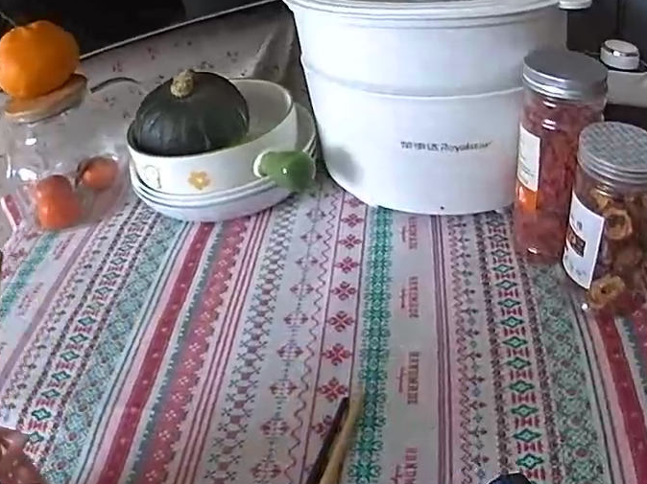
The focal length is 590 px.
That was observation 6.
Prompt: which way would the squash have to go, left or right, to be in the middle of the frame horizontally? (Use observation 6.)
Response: right

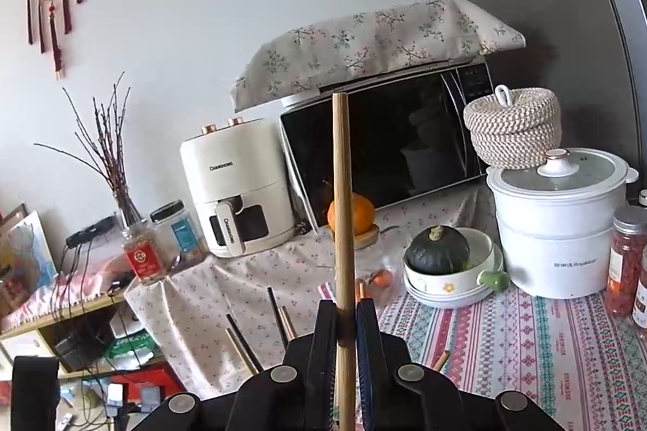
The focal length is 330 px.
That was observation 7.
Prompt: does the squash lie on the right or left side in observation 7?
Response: right

